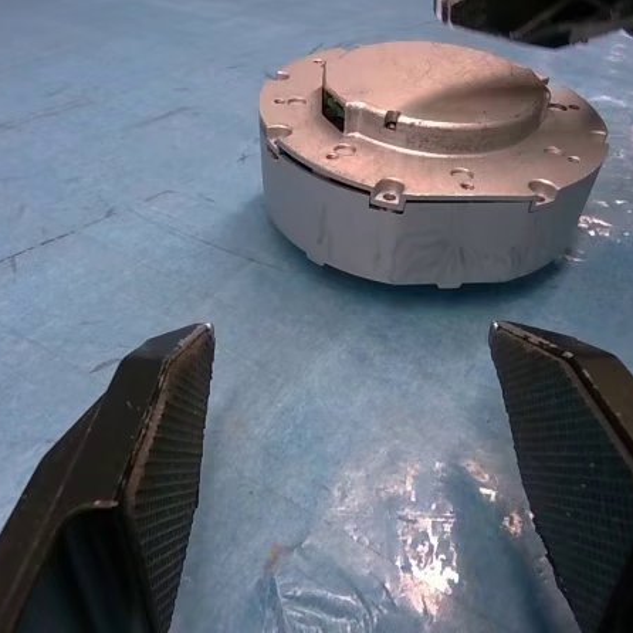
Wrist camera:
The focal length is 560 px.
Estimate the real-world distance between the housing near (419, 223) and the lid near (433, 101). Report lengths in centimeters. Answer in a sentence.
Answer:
The direct distance between the housing near (419, 223) and the lid near (433, 101) works out to 3.5cm.
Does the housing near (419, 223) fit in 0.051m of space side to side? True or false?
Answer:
false
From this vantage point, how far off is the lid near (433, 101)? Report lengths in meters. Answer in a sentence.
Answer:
The lid near (433, 101) lies at roughly 0.140m from the camera.
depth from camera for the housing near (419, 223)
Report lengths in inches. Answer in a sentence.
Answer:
Along the camera's viewing axis, the housing near (419, 223) is 5.1in out.
